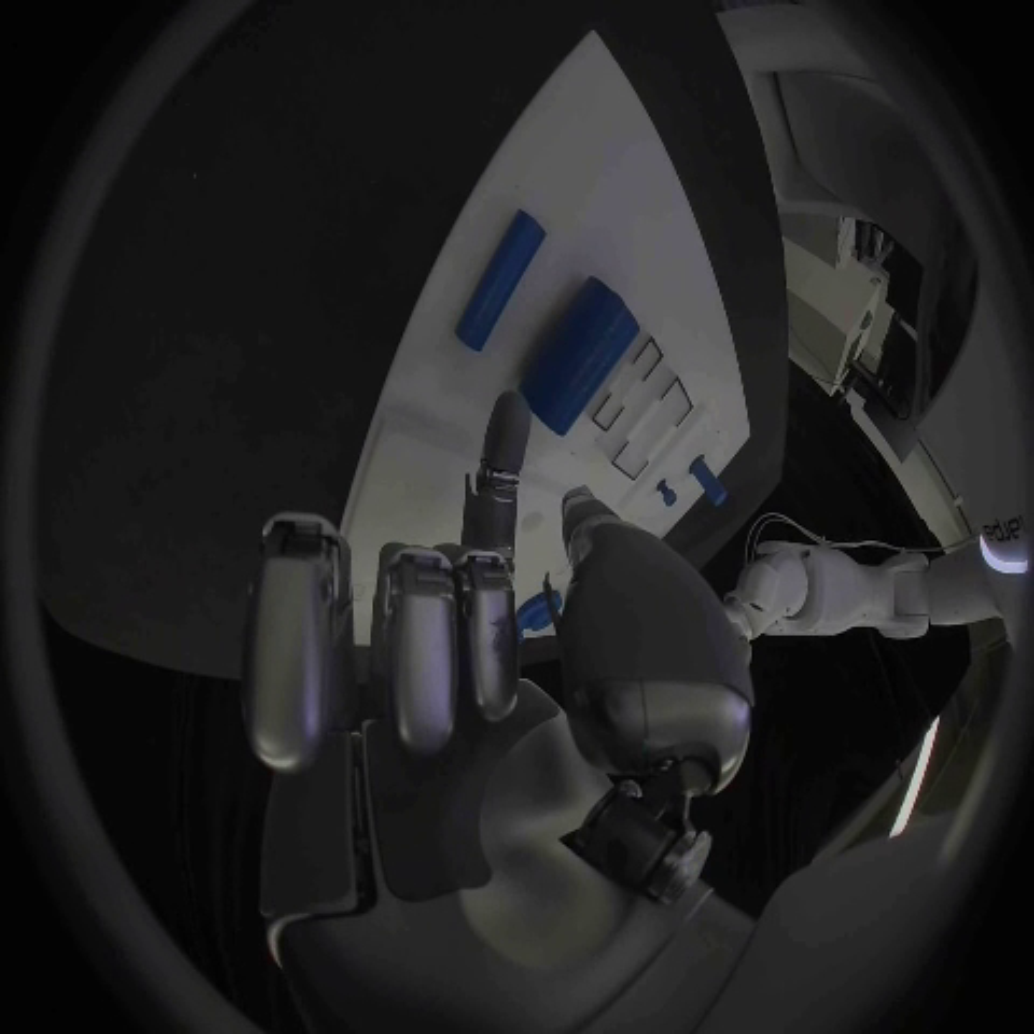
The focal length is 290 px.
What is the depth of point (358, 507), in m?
0.148
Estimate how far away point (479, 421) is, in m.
0.158
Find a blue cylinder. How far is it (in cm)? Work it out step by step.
Position in the image: (597, 328)
Opposite edges: (537, 414), (619, 296)
Span in pixels = √((619 - 537)² + (414 - 296)²) = 144 px
Real span ≈ 5.9 cm
Distance from the camera = focal length × real span / span in pixels = 290 × 5.9 / 144 = 11.9 cm
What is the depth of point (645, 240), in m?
0.120
